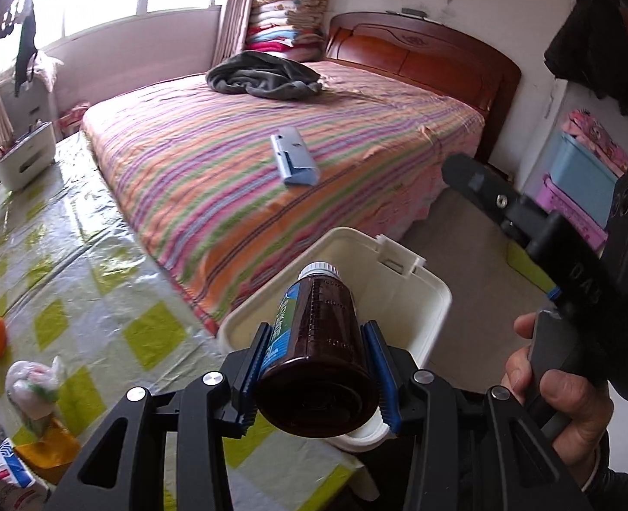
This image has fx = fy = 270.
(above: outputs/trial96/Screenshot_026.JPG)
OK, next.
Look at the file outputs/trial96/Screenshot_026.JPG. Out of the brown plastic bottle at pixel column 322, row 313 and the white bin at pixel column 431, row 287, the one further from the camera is the white bin.
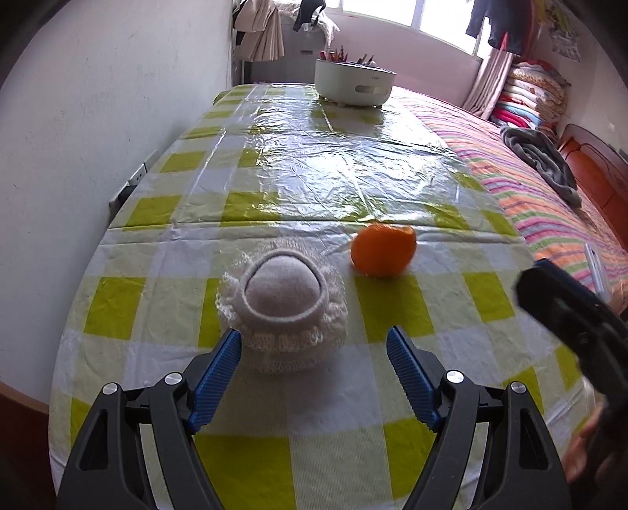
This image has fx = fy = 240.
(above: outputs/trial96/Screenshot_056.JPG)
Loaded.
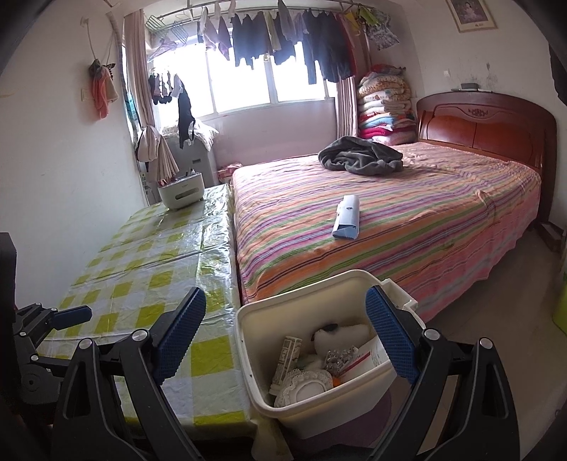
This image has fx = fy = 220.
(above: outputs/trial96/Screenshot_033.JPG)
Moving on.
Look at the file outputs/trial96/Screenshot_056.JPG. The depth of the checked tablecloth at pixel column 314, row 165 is 293 millimetres.
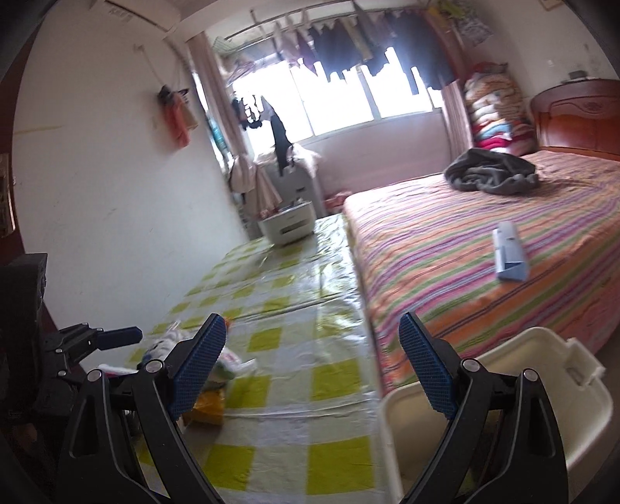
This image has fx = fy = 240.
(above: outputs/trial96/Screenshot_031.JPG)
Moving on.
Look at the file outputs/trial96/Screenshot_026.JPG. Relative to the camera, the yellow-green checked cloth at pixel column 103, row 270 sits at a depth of 250 millimetres.
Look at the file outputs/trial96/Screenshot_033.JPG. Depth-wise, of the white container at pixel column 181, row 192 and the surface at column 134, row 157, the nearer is the white container at pixel column 181, row 192.
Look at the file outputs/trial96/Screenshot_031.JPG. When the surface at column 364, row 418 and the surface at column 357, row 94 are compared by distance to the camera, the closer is the surface at column 364, row 418.
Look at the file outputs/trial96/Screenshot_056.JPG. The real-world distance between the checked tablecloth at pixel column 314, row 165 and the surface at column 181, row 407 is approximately 295 millimetres.
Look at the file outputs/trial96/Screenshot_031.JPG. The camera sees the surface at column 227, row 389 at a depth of 274 millimetres.
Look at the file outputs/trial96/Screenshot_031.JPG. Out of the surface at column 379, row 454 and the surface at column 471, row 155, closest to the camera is the surface at column 379, row 454.
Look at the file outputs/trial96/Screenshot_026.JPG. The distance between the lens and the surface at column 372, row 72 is 1747 millimetres.
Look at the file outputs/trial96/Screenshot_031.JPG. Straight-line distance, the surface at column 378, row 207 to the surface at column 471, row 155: 487 millimetres.
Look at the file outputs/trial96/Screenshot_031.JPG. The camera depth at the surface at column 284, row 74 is 2248 millimetres.
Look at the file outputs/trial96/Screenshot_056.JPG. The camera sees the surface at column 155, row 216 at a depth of 207 millimetres.
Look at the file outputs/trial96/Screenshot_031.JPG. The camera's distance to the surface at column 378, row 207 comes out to 976 millimetres.
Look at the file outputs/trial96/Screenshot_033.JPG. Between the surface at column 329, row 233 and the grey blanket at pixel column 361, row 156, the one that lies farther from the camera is the grey blanket at pixel column 361, row 156.
